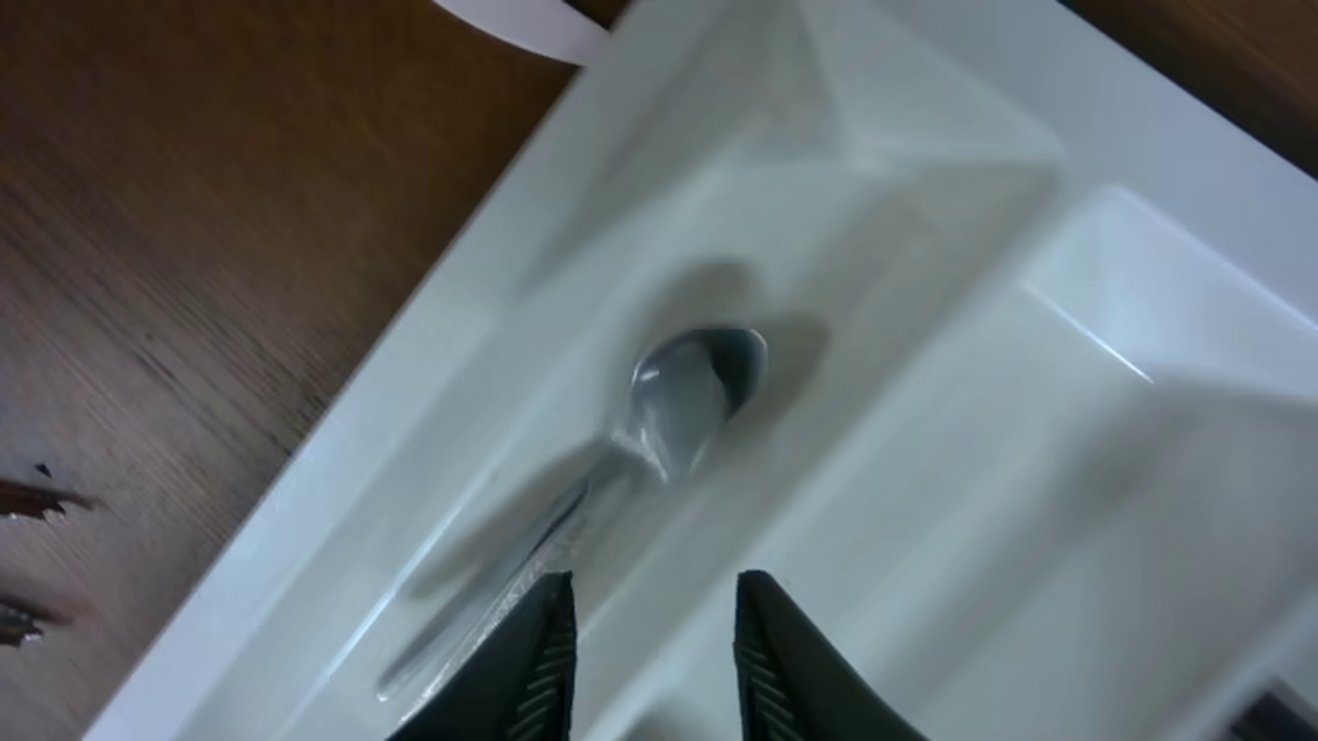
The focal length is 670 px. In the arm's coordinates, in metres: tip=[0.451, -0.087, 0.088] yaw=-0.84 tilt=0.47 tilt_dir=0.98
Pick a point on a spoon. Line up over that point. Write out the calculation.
Spoon: pixel (697, 377)
Spot straight below the gripper: (699, 493)
Offset right in the picture ~ 0.000 m
Offset up in the picture ~ 0.033 m
Picture right, in the arm's axes = (cos(yaw), sin(yaw)) = (cos(-0.84), sin(-0.84)) = (0.667, -0.745)
Picture up, in the arm's axes = (-sin(yaw), cos(yaw)) = (0.745, 0.667)
Move = offset right * picture right + offset up * picture up = 0.000 * (0.667, -0.745) + 0.033 * (0.745, 0.667) = (0.025, 0.022) m
Target = tip + move = (0.451, -0.087) + (0.025, 0.022) = (0.476, -0.065) m
Distance to move = sqrt(0.025**2 + 0.022**2) = 0.033 m
Lined up to begin with (within 0.02 m)? 0.033 >= 0.02, so no
